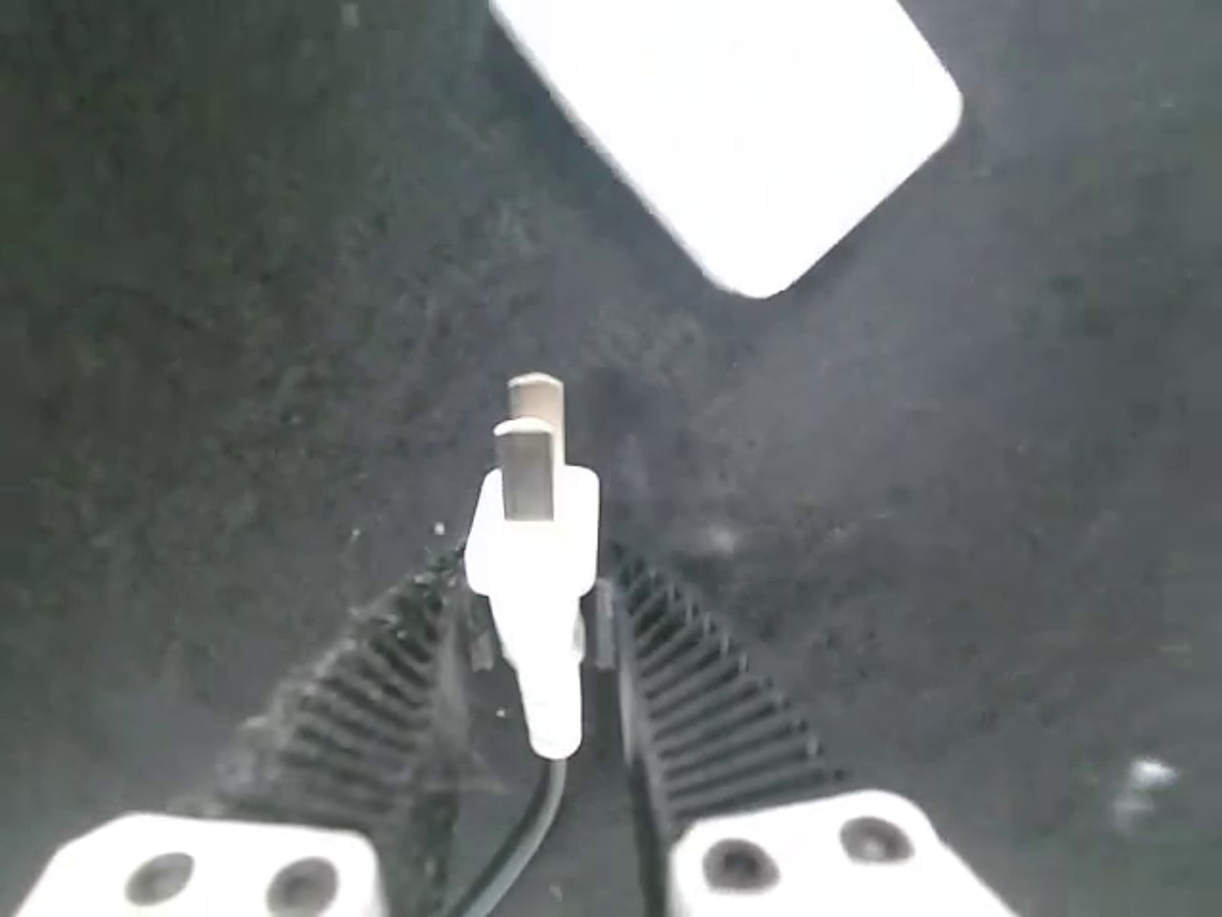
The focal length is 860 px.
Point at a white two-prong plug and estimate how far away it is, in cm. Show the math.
Pixel: (535, 545)
Edges: (464, 563), (595, 569)
Span in the image = √((595 - 464)² + (569 - 563)²) = 131 px
Real span ≈ 1.7 cm
Depth = focal length × real span / span in the image = 860 × 1.7 / 131 = 11.2 cm
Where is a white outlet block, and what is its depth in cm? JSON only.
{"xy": [736, 113], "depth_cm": 9.5}
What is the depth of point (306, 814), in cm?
8.0
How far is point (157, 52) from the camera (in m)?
0.11
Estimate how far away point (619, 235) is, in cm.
11.8
